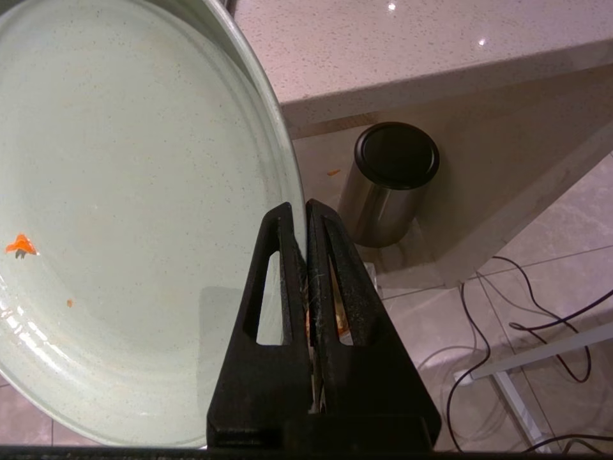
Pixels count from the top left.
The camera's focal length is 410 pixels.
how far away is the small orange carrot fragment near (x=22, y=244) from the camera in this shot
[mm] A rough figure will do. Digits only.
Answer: 187
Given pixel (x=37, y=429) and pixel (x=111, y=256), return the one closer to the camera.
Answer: pixel (x=111, y=256)
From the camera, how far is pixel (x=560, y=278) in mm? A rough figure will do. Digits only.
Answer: 1265
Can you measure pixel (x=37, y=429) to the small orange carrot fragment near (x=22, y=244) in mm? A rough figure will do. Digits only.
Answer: 1105
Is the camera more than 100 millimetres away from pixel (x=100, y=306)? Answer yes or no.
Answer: Yes.
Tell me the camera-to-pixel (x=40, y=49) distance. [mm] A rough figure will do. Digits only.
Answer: 153
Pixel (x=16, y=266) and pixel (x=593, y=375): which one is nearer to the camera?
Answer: pixel (x=16, y=266)
